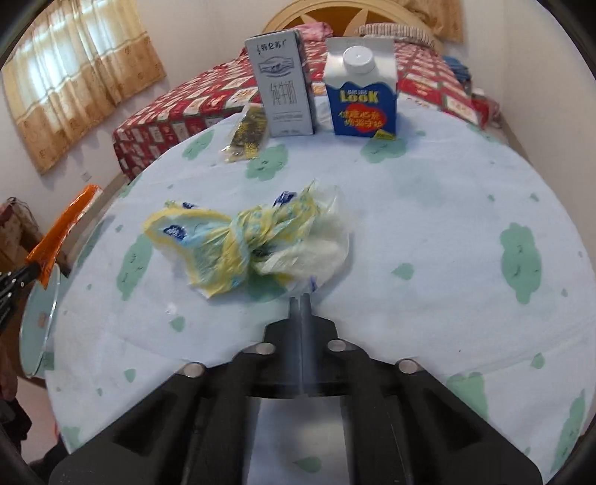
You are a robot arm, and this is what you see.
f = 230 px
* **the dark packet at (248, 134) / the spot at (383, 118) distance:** 15.7 cm
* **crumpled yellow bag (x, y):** (253, 246)
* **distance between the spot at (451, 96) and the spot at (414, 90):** 12.9 cm
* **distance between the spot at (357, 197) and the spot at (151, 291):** 18.0 cm
